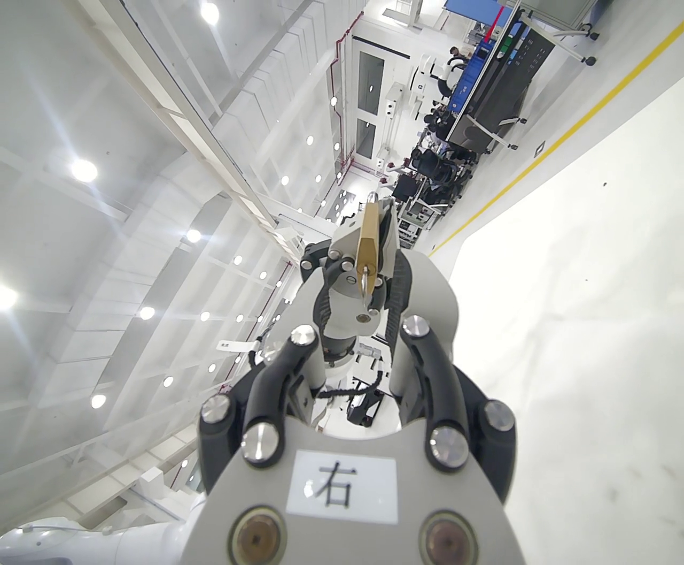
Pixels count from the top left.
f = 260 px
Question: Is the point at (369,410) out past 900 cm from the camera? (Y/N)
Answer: N

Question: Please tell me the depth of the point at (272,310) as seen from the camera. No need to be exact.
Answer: approximately 744 cm

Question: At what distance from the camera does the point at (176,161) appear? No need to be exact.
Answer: approximately 388 cm

